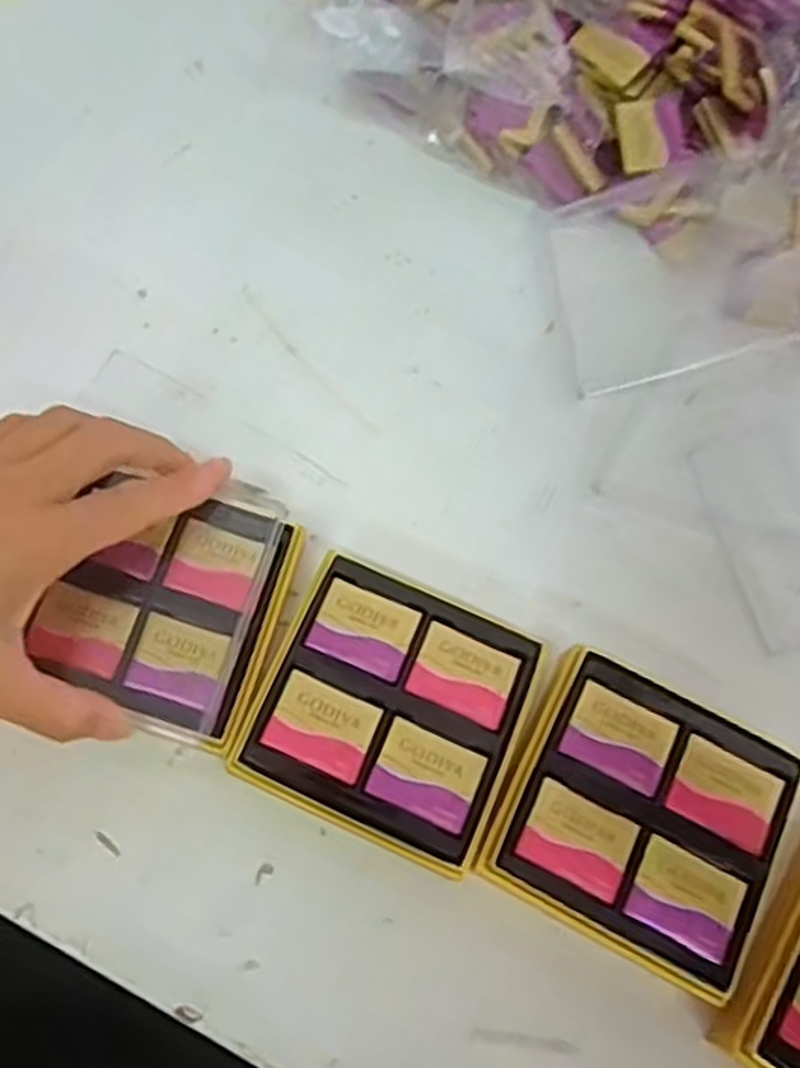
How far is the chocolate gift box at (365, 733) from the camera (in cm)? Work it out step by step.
Edge pixels: (272, 660), (508, 767)
Physical size ≈ 10.4 cm
Size in the image = √((508 − 272)² + (767 − 660)²) = 259 px
Focal length ≈ 900 px
Distance from the camera = focal length × physical size / size in the image = 900 × 10.4 / 259 = 36.1 cm
